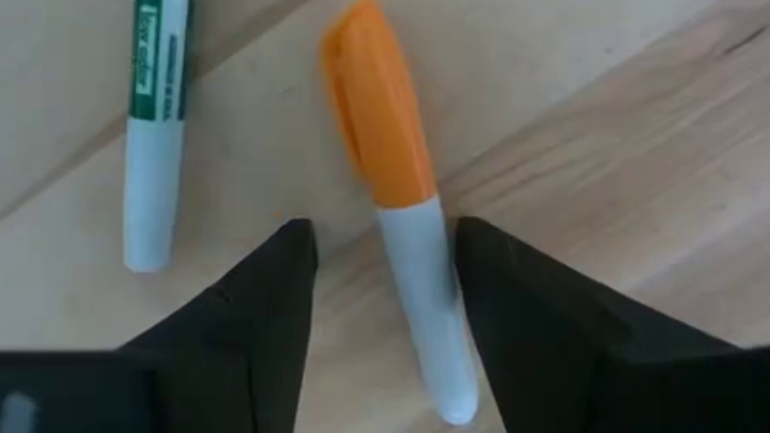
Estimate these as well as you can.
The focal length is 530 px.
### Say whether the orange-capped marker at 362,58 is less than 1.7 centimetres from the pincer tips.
Nope

